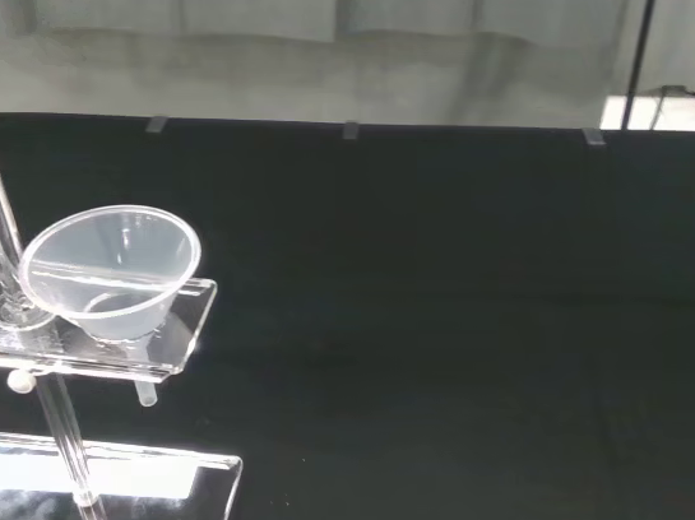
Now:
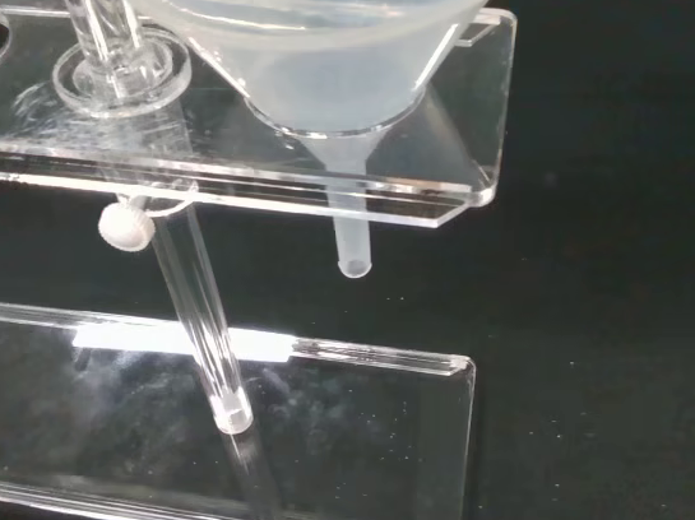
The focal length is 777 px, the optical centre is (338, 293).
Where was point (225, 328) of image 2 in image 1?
[80, 440]
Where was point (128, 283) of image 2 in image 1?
[25, 413]
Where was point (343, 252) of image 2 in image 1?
[140, 393]
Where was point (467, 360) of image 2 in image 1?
[238, 459]
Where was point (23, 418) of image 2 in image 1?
out of view
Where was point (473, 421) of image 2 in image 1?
[237, 495]
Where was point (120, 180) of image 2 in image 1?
[20, 361]
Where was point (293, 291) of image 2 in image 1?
[136, 417]
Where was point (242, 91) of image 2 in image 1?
[76, 324]
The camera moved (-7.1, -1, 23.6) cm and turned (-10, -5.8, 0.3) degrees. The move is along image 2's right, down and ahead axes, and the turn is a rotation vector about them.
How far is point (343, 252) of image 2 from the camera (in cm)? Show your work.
In image 1: (140, 393)
Lens distortion: small
With the camera's turn undone = (140, 393) rotated by (10, 5.8, -0.3) degrees = (223, 257)
Shift in x = 223 - 343 = -120 px
Pixels from centre = 223 - 338 = -115 px
Depth = (focal length × move right - pixels from centre × move ahead) / shift = (777 × (-7.1) - (-115) × 23.6) / (-120) = (-5516.7 - (-2714)) / (-120) = -2802.7 / (-120) = 23.4 cm
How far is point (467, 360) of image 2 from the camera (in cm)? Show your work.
In image 1: (238, 459)
Lens distortion: small
With the camera's turn undone = (238, 459) rotated by (10, 5.8, -0.3) degrees = (319, 320)
Shift in x = 319 - 467 = -148 px
Pixels from centre = 319 - 338 = -19 px
Depth = (focal length × move right - pixels from centre × move ahead) / shift = (777 × (-7.1) - (-19) × 23.6) / (-148) = (-5516.7 - (-448.4)) / (-148) = -5068.3 / (-148) = 34.2 cm
